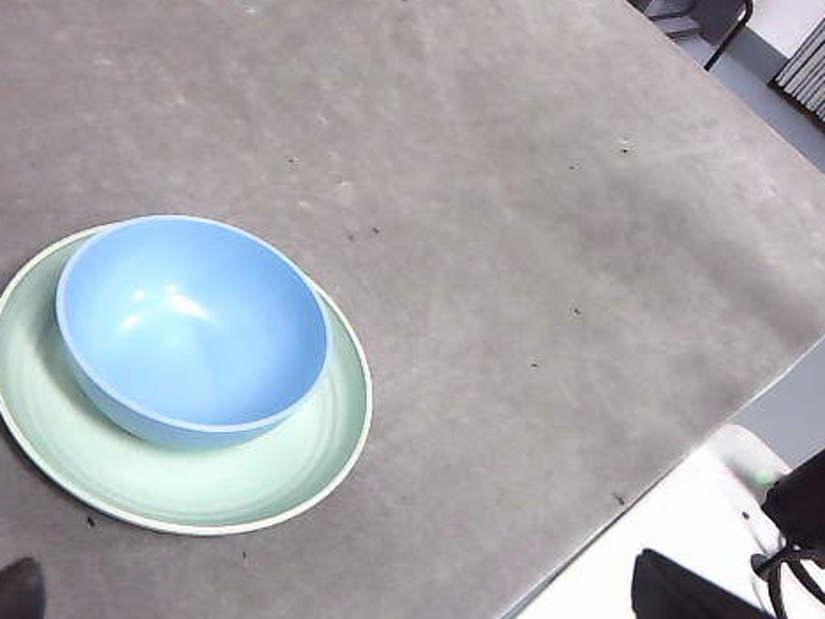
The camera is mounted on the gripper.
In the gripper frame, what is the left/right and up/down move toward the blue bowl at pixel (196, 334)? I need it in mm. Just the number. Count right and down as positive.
(-83, 61)
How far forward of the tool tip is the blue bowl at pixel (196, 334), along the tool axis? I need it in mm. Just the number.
328
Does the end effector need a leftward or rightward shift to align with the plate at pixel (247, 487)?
left
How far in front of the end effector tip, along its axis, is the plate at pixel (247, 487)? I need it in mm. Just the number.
262
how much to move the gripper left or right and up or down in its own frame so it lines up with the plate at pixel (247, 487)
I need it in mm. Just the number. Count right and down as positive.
(-49, 123)
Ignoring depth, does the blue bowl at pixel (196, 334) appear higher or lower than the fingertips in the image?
higher
